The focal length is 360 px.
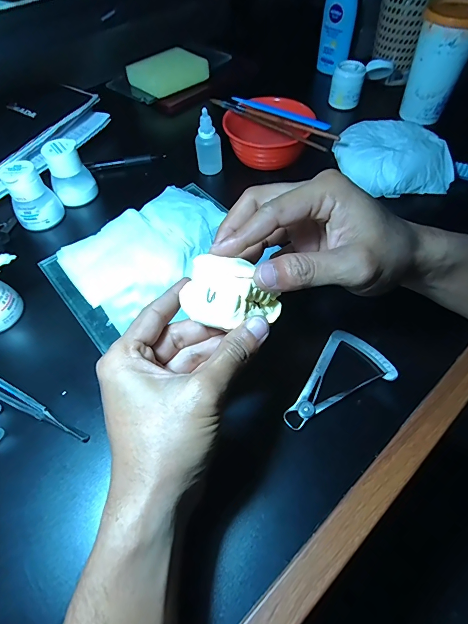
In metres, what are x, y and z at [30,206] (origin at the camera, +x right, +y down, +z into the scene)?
(-0.221, -0.115, 0.398)

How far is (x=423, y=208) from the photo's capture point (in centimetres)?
43.7

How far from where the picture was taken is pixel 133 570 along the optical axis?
0.173 meters

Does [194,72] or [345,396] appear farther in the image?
[194,72]

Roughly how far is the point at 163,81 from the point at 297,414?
1.738 ft

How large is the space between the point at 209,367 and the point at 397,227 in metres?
0.151

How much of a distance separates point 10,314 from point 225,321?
226 millimetres

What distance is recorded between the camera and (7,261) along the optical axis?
305 millimetres

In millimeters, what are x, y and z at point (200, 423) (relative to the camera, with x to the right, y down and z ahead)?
(-18, 59, 195)

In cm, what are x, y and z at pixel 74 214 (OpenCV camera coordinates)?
(-19.6, -12.0, 45.0)

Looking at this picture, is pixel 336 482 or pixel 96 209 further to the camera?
pixel 96 209

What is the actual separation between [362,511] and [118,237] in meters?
0.322

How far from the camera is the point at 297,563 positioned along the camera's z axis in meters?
0.231

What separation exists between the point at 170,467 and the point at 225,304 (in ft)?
0.324

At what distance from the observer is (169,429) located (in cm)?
19.1

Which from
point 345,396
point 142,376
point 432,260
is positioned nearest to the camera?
point 142,376

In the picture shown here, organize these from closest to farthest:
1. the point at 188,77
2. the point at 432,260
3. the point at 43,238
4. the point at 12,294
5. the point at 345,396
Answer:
the point at 432,260, the point at 345,396, the point at 12,294, the point at 43,238, the point at 188,77

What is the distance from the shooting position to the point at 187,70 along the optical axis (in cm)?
56.0

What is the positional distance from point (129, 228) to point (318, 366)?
234mm

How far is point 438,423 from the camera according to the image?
10.91 inches

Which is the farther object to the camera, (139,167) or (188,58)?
(188,58)

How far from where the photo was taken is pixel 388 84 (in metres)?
0.580

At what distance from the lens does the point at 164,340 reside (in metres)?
0.255
